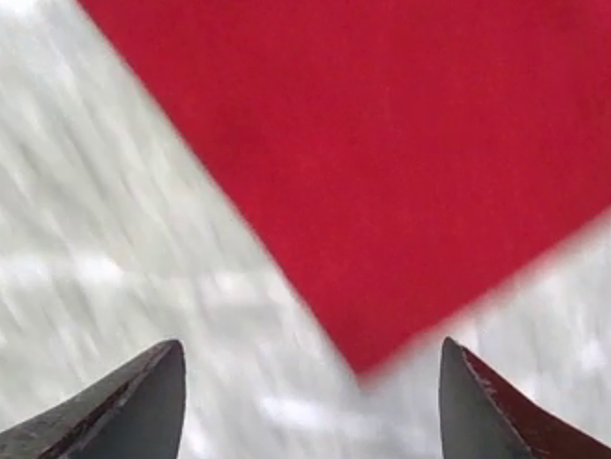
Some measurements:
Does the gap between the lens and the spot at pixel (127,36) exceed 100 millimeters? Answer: Yes
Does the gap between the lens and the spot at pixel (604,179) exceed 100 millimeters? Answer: Yes
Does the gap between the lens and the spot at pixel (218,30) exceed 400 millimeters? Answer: No
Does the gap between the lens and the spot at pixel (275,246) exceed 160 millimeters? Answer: Yes
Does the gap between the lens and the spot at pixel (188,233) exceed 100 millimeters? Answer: Yes
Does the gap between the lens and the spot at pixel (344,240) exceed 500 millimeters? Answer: No
